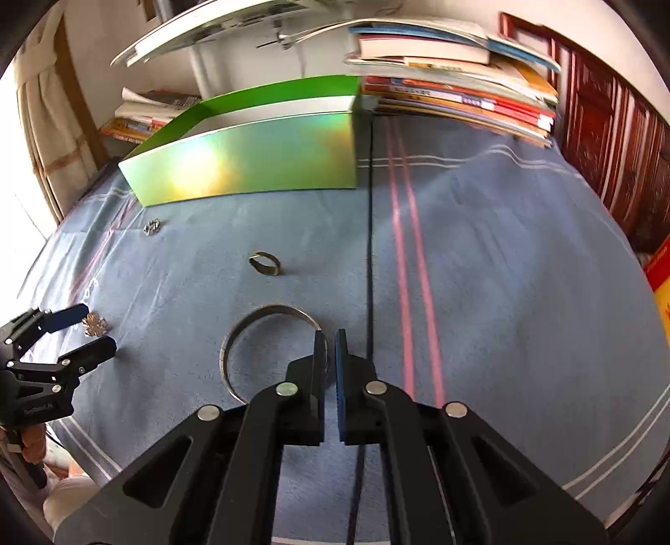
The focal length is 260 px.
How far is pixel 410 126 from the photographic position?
0.289 m

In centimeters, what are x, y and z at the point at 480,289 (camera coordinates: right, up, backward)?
(9.4, -1.0, -14.4)

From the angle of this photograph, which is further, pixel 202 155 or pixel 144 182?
pixel 144 182

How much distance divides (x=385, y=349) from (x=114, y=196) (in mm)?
474

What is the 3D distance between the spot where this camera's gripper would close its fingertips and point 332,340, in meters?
0.008

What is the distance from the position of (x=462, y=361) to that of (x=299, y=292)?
104 mm

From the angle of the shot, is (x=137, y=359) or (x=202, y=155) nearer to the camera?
(x=137, y=359)

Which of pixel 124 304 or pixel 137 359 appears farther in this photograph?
pixel 124 304

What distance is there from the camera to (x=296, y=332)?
0.470 feet

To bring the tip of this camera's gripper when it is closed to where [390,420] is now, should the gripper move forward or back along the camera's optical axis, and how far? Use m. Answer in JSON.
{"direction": "back", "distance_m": 0.066}

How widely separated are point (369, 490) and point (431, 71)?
407 mm

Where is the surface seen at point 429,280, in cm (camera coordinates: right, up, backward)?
(6.1, -0.5, -15.3)

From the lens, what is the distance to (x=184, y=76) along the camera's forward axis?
44.4 cm

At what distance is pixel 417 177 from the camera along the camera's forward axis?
0.223 meters

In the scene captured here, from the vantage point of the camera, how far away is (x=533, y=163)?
0.226 metres

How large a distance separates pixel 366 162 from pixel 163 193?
0.768 ft

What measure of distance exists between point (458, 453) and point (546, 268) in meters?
0.167

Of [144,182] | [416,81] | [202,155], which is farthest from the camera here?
[416,81]

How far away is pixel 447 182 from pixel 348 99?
219 millimetres

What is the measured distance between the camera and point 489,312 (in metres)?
0.133

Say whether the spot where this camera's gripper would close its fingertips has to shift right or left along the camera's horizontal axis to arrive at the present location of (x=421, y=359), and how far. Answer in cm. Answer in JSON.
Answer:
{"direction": "right", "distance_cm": 4.6}

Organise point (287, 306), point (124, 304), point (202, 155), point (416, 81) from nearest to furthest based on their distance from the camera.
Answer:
point (287, 306), point (124, 304), point (202, 155), point (416, 81)

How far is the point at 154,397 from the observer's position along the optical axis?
0.121 meters

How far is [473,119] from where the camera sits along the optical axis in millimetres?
284

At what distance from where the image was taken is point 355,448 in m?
0.099

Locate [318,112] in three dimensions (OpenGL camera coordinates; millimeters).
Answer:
(-10, 119, -167)

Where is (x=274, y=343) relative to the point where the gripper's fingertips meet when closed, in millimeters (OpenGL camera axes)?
(-33, -4, -11)
